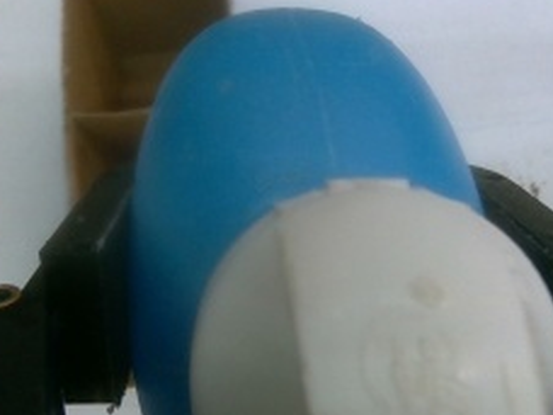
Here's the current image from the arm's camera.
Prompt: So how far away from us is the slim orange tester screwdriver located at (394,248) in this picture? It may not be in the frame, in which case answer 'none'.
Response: none

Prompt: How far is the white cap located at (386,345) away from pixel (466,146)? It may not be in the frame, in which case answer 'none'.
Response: Somewhere around 17.9 inches.

